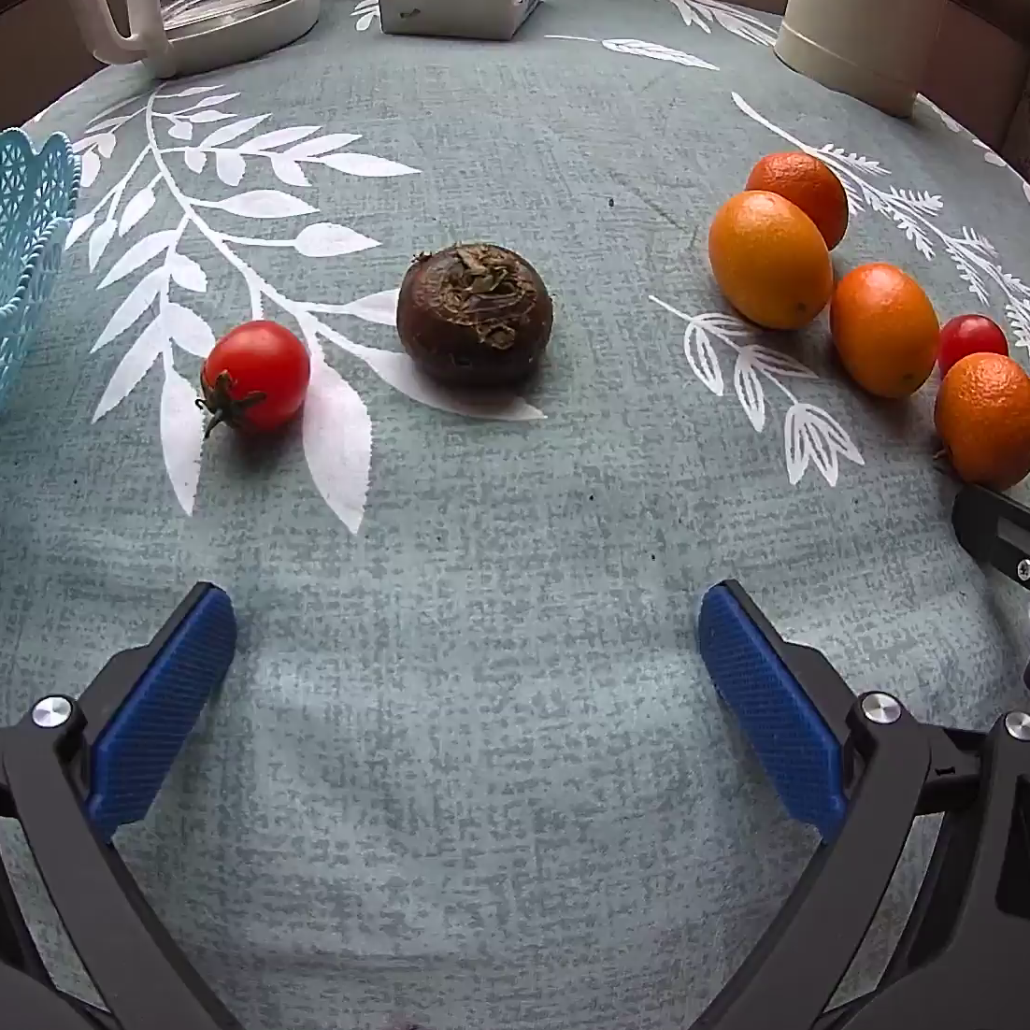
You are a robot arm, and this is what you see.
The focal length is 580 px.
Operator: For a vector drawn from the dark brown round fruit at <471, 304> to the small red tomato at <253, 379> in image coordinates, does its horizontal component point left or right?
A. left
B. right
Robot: A
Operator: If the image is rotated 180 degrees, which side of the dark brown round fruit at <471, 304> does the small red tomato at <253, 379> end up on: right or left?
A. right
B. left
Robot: A
